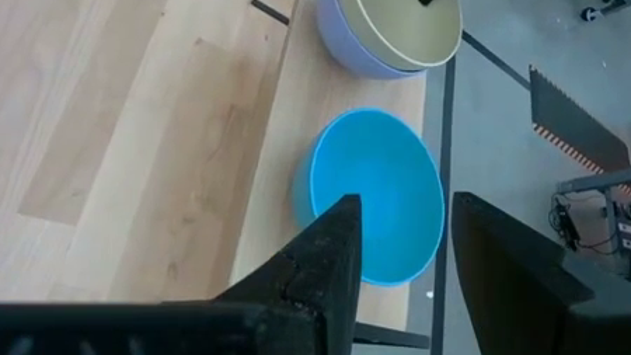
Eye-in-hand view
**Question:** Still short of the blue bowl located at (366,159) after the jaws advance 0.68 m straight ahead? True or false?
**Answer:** false

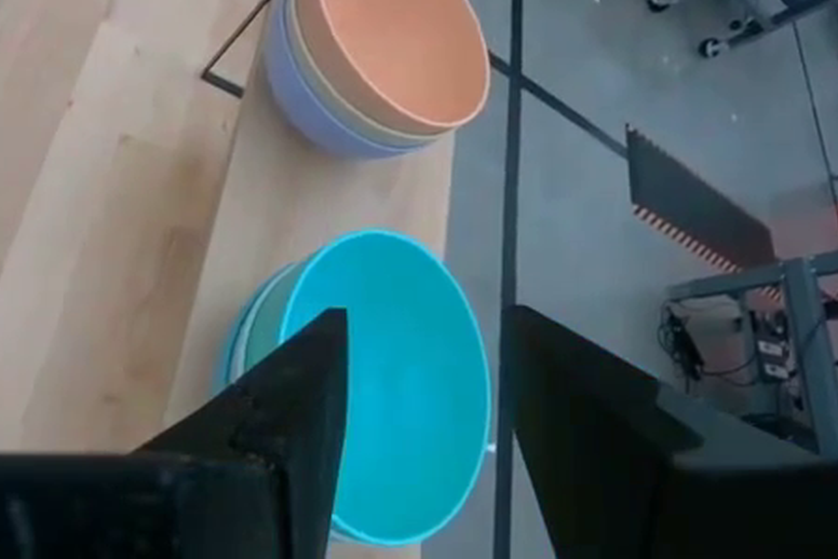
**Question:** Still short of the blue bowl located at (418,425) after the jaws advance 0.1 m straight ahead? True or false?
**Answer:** true

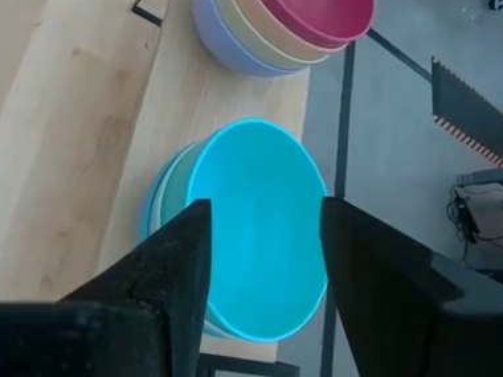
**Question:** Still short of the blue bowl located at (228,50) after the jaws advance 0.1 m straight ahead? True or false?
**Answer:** true

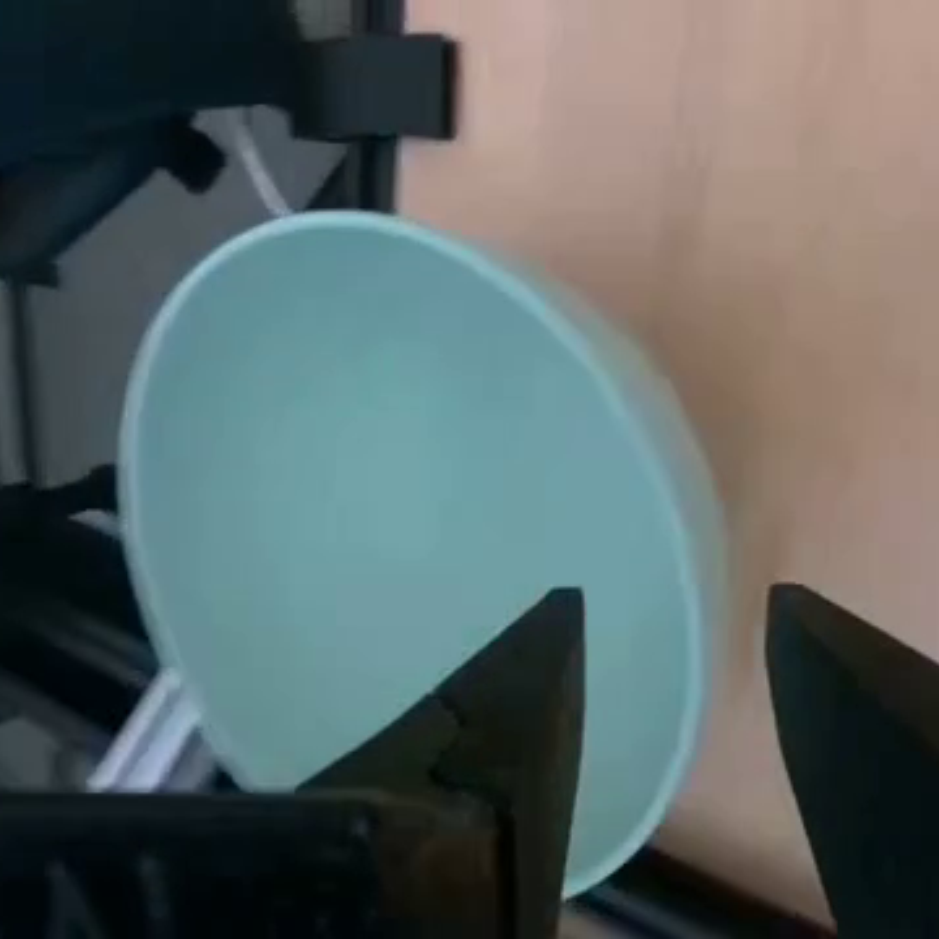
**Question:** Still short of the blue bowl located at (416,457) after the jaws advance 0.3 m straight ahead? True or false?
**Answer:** false

